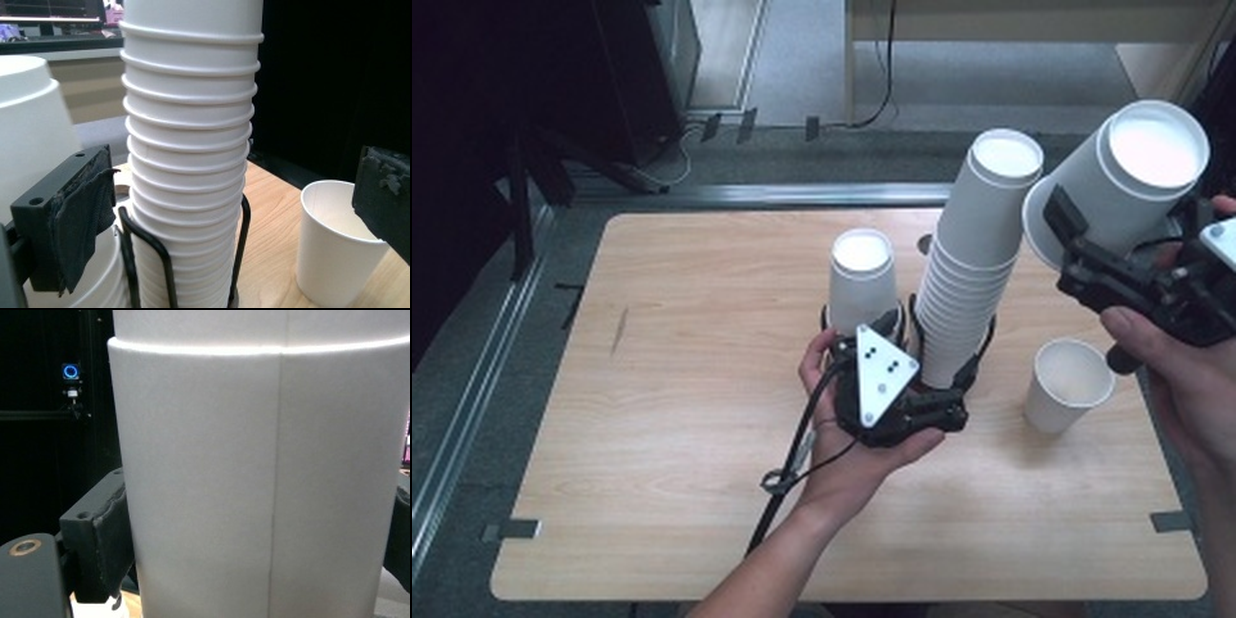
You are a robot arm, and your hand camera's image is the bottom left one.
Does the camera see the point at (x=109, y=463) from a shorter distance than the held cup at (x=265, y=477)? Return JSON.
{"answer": false}
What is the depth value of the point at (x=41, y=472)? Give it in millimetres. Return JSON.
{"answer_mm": 1374}
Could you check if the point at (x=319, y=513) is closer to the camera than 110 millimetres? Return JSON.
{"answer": true}
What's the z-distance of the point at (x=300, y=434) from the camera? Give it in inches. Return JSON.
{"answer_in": 1.7}
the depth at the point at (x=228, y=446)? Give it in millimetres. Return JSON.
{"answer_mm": 46}
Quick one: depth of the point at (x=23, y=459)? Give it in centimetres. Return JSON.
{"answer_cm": 130.2}
